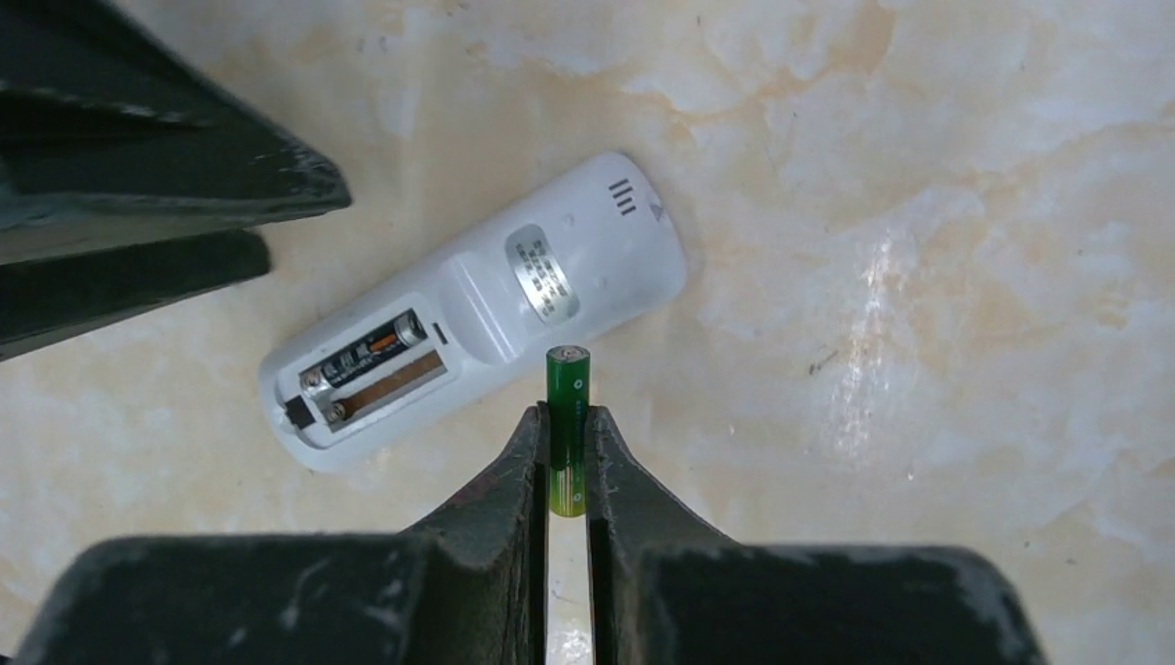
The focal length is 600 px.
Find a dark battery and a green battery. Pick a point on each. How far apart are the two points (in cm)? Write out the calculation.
Dark battery: at (366, 353), depth ≈ 17.9 cm
Green battery: at (564, 414), depth ≈ 13.7 cm
Offset in the image plane ≈ 6.2 cm
Depth offset = 17.9 - 13.7 = 4.2 cm
Distance = √(offset in the image plane² + depth offset²) = √(6.2² + 4.2²) = 7.5 cm
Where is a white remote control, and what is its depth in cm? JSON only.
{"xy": [480, 308], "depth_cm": 17.0}
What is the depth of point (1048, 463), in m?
0.168
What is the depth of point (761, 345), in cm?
17.7
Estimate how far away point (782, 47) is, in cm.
16.2
